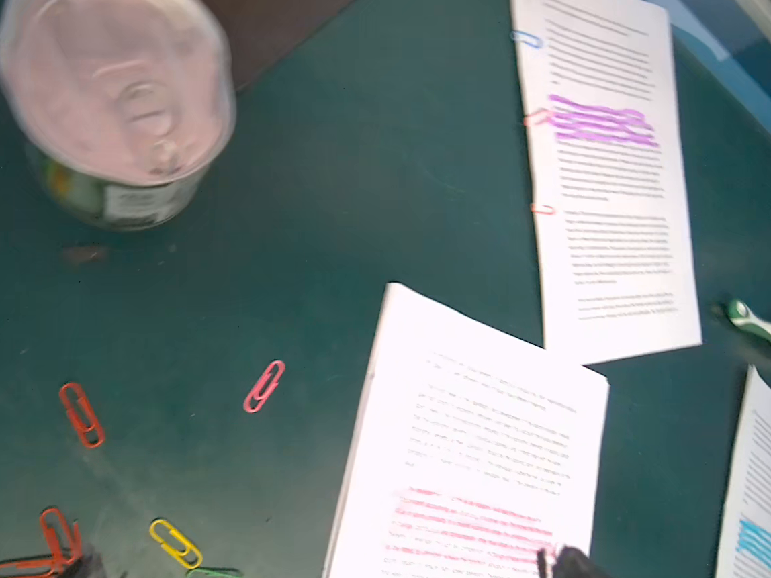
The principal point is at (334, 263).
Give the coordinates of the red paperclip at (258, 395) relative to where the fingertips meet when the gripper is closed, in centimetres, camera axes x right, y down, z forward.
(-3.5, -0.7, 13.4)
